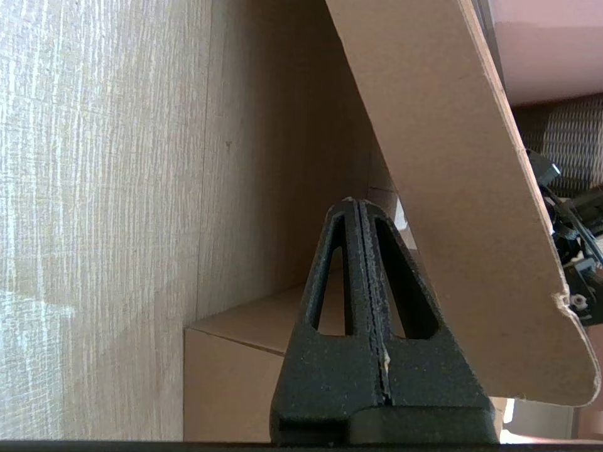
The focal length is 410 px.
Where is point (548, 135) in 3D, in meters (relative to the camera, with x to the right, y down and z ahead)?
(0.548, -0.201, 0.878)

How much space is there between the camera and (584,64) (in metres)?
0.75

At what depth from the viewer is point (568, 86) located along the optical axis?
0.84 m

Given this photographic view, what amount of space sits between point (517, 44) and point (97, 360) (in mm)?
836

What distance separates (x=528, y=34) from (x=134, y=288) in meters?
0.79

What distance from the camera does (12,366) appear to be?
137 mm

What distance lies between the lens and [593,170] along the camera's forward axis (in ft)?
2.64

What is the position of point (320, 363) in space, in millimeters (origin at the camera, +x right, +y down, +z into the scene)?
(3, 25, 74)

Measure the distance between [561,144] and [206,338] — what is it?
922 millimetres

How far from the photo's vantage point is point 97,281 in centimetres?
16.8

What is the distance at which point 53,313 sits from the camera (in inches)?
5.92

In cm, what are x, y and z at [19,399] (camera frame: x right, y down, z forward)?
(-9.4, 5.8, 13.9)

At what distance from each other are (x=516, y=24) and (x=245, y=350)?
74.0cm

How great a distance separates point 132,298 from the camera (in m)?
0.18

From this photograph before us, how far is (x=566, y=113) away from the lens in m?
0.86

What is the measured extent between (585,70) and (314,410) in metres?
0.96

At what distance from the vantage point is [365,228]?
0.11 metres

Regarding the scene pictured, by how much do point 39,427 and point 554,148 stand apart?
3.253 ft
